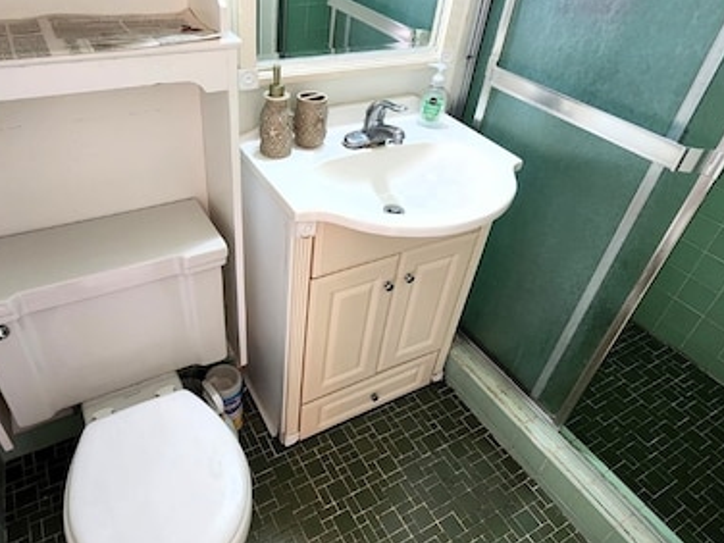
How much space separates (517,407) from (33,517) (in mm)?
1390

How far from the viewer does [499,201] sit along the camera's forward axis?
1.16 metres

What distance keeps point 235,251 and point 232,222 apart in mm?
78

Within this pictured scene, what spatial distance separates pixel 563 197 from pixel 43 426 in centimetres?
154

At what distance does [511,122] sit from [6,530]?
1702mm

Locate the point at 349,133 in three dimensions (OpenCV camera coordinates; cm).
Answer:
(-4, -36, 133)

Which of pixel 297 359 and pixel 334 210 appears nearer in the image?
pixel 334 210

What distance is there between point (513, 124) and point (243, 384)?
110cm

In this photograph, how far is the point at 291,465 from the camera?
154 cm

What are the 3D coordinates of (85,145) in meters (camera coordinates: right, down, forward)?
(-0.62, -0.28, 1.10)

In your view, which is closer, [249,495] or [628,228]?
[249,495]

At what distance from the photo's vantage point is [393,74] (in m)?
1.44

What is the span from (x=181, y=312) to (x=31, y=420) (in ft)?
1.41

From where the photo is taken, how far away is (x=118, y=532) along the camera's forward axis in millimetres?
931

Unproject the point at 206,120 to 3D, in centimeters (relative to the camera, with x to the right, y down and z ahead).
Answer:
(-37, -36, 117)

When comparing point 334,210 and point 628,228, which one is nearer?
point 334,210

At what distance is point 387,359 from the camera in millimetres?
1545

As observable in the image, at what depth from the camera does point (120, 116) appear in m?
1.10

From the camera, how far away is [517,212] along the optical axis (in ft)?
4.94

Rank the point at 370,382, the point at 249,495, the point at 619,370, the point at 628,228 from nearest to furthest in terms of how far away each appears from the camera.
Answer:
the point at 249,495, the point at 628,228, the point at 370,382, the point at 619,370

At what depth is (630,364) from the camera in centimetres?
195

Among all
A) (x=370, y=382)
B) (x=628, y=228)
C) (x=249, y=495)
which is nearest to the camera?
(x=249, y=495)

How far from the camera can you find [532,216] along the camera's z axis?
4.79 ft
